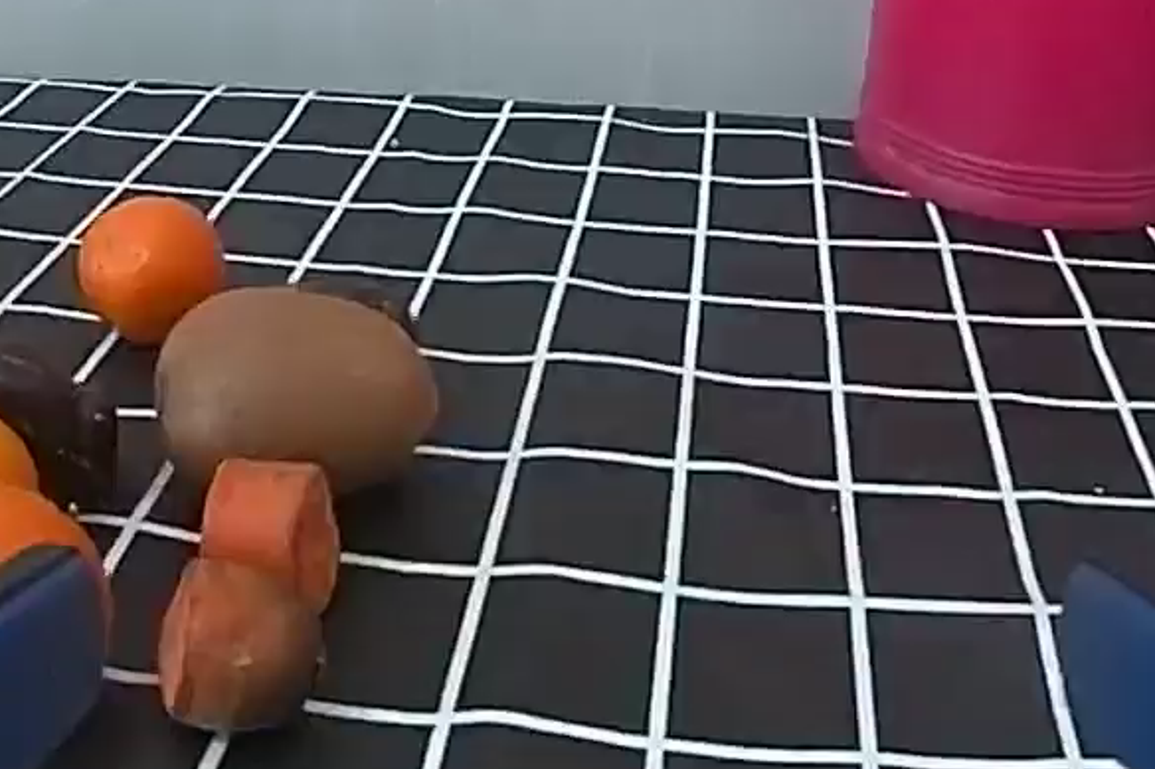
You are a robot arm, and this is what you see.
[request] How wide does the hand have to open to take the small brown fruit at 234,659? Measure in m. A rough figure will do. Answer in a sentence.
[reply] The small brown fruit at 234,659 has a width of 0.03 meters.
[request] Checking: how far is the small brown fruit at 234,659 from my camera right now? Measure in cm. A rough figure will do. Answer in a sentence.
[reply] The small brown fruit at 234,659 lies at roughly 24 centimeters from the camera.
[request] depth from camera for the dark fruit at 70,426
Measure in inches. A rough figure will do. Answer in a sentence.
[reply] The estimated depth of the dark fruit at 70,426 from the camera is 12 inches.
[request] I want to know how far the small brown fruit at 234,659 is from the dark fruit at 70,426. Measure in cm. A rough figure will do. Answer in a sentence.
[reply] Between the small brown fruit at 234,659 and the dark fruit at 70,426, the distance is 9 centimeters.
